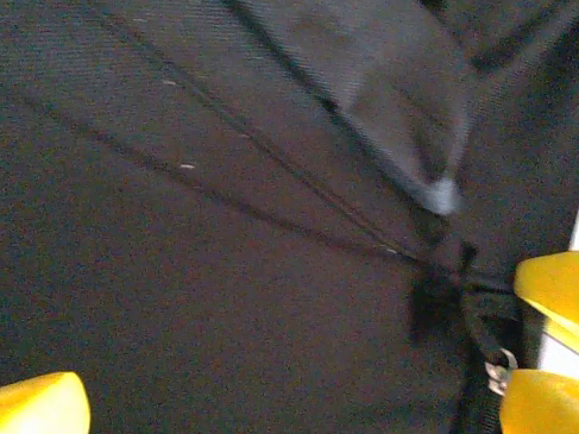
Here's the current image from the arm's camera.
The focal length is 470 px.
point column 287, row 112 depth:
0.167 m
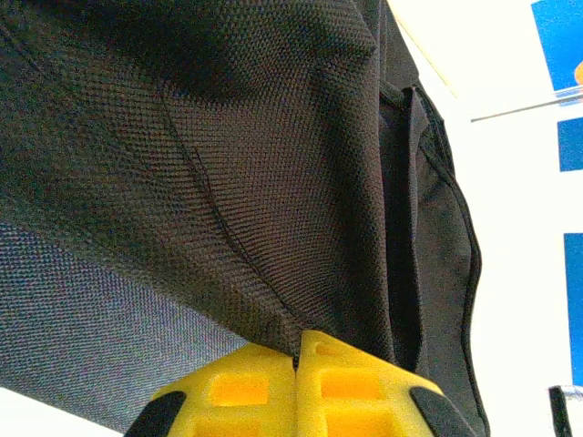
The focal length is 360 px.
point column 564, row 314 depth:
0.601 m
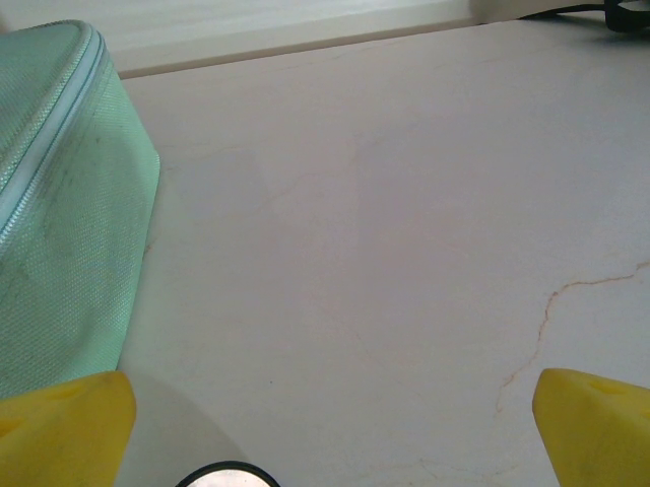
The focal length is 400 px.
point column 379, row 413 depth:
0.156 m
